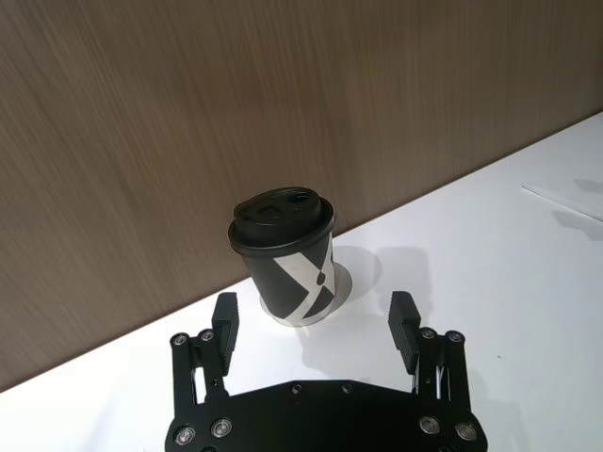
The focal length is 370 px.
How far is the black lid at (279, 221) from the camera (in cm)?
29.2
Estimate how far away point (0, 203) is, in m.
0.285
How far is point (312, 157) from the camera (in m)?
0.386
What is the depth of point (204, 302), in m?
0.388
